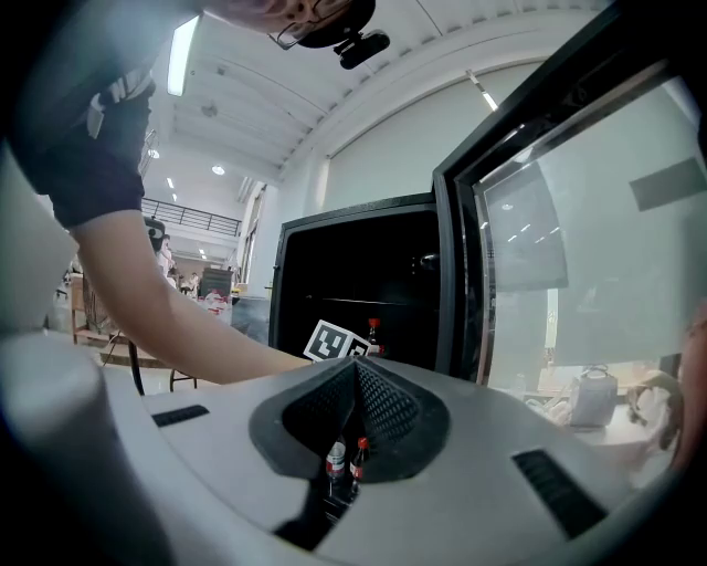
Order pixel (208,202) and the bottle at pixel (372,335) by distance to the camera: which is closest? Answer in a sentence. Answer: Looking at pixel (208,202) and the bottle at pixel (372,335), the camera sits closer to the bottle at pixel (372,335).
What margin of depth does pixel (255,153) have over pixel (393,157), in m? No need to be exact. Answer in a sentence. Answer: From the viewpoint, pixel (255,153) is farther than pixel (393,157) by approximately 1.0 m.
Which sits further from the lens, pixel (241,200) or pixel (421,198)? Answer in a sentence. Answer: In this photo, of pixel (421,198) and pixel (241,200), the more distant one is pixel (241,200).
